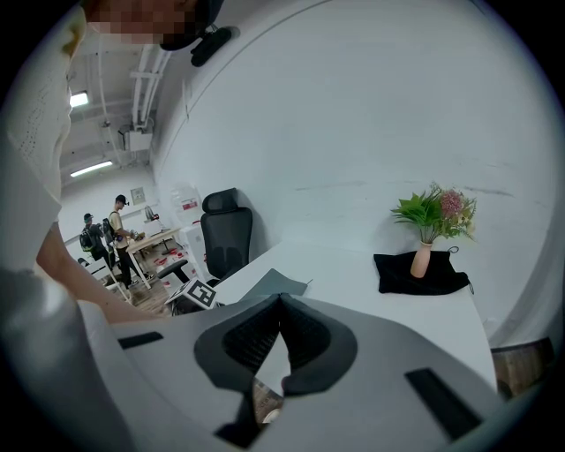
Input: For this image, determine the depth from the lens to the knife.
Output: Not in this picture
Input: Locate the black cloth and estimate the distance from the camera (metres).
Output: (399, 277), 0.337 m
